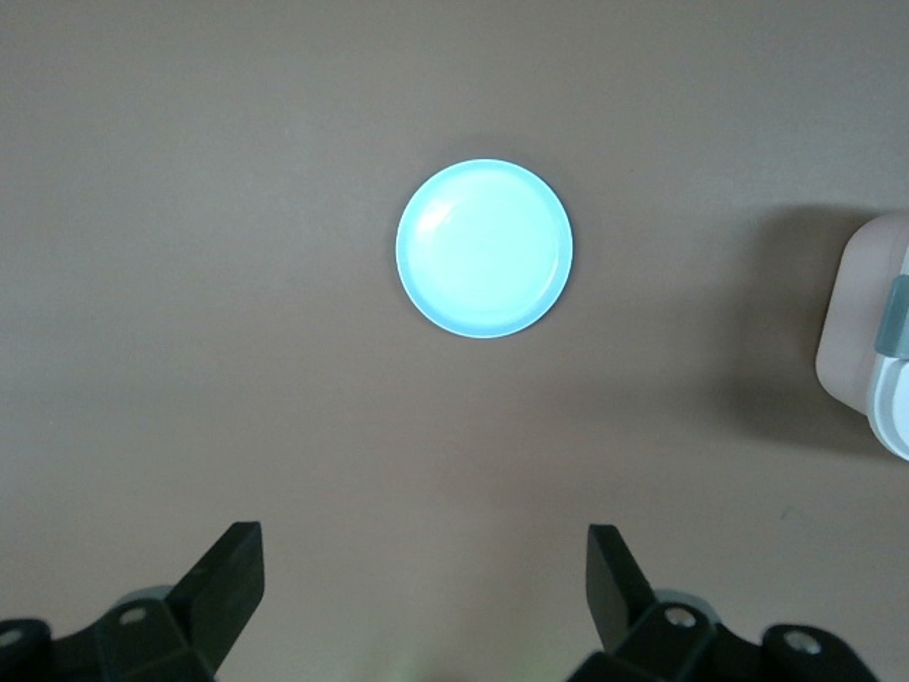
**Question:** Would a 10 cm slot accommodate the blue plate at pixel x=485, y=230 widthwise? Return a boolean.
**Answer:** False

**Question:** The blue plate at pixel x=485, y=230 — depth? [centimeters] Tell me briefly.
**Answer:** Maybe 58.8 cm.

